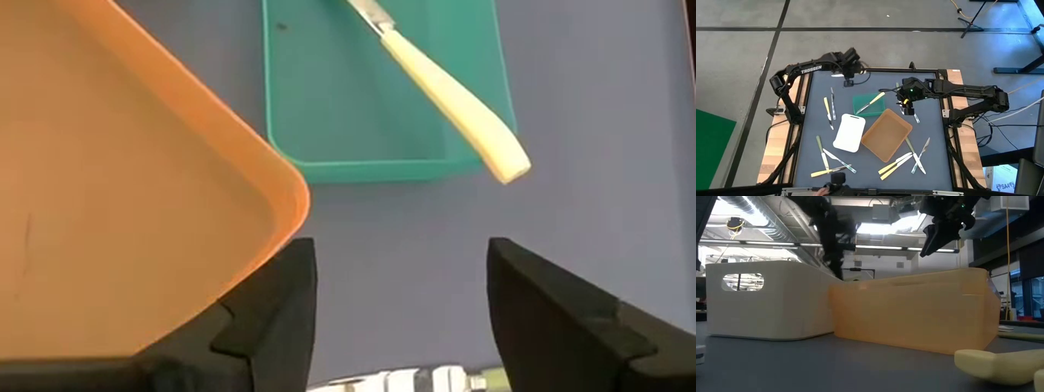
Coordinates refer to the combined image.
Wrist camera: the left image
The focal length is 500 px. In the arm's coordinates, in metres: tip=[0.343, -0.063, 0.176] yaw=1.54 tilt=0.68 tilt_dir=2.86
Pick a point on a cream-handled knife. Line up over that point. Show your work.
Cream-handled knife: at (422, 67)
Spot straight below the gripper: (305, 312)
Gap right in the picture ≈ 0.051 m
Gap up in the picture ≈ 0.122 m
Picture right, in the arm's axes = (cos(yaw), sin(yaw)) = (cos(1.54), sin(1.54)) = (0.031, 1.000)
Picture up, in the arm's axes = (-sin(yaw), cos(yaw)) = (-1.000, 0.031)
Move = gap right × picture right + gap up × picture up = 0.051 × (0.031, 1.000) + 0.122 × (-1.000, 0.031) = (-0.120, 0.055) m
Goal = tip + move = (0.343, -0.063) + (-0.120, 0.055) = (0.223, -0.008) m
Length of the move = √((-0.120)² + 0.055²) = 0.132 m
Lined up to begin with (within 0.02 m)? 0.132 ≥ 0.02, so no
